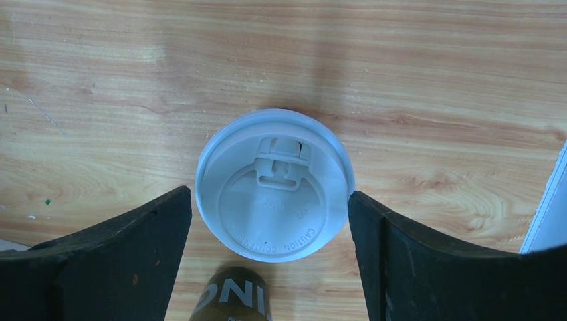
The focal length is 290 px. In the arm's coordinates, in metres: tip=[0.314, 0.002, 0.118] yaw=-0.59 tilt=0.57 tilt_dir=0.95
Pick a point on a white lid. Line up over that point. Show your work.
White lid: pixel (274, 176)
Spot straight below the gripper: (269, 191)
Error right in the image: about 0.002 m
Error up in the image: about 0.009 m
Image right, in the arm's axes = (cos(yaw), sin(yaw)) = (cos(-0.59), sin(-0.59)) = (0.831, -0.556)
Image up, in the arm's axes = (-sin(yaw), cos(yaw)) = (0.556, 0.831)
Move = error right * image right + error up * image up = 0.002 * (0.831, -0.556) + 0.009 * (0.556, 0.831) = (0.007, 0.006) m
Target = tip + move = (0.314, 0.002) + (0.007, 0.006) = (0.321, 0.008) m
Length of the move = sqrt(0.007^2 + 0.006^2) = 0.009 m
Already lined up (within 0.02 m)? 0.009 < 0.02, so yes
